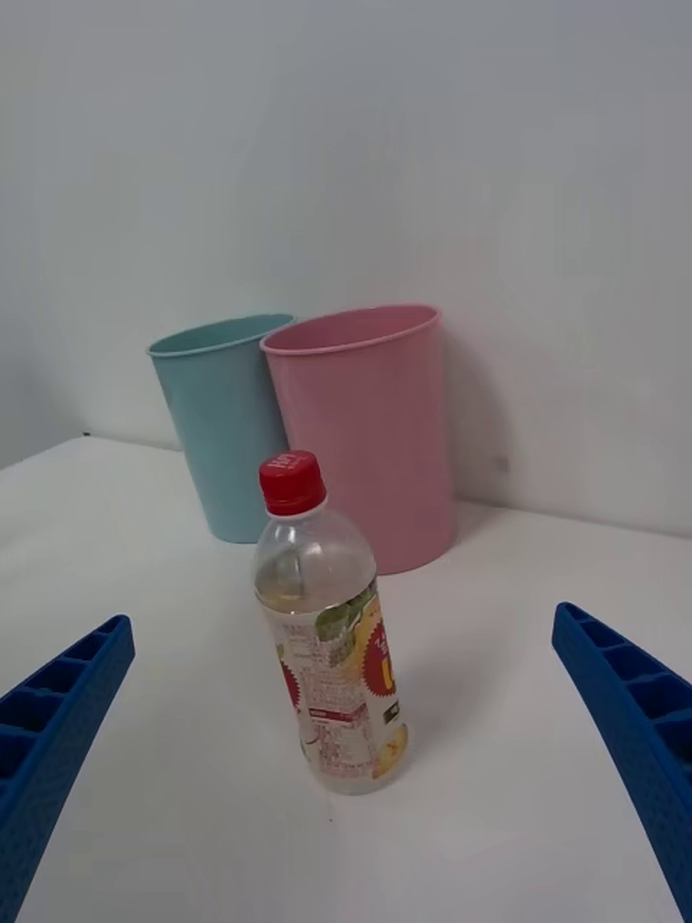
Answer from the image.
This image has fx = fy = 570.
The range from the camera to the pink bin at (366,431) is 47.8 cm.
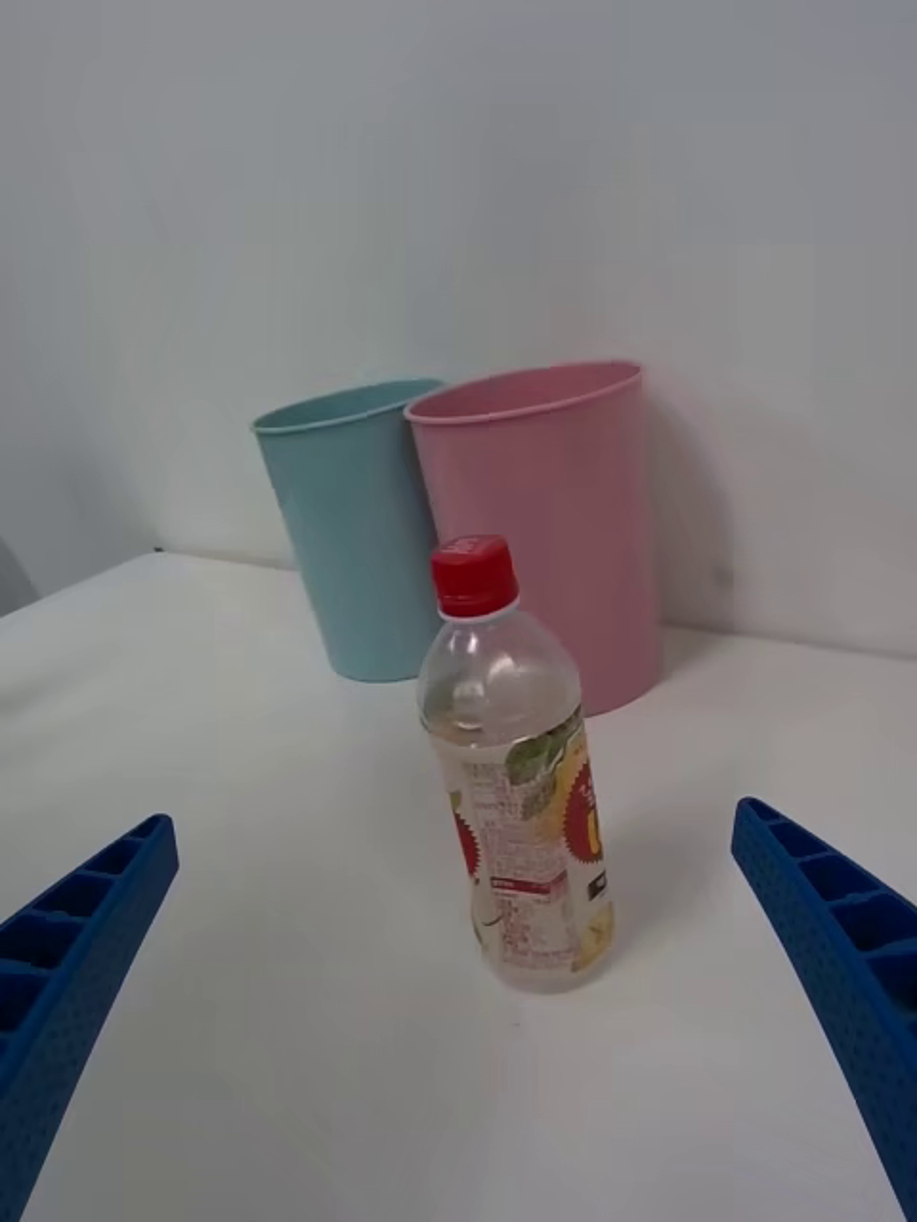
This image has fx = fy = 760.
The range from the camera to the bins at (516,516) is 47.6 cm.
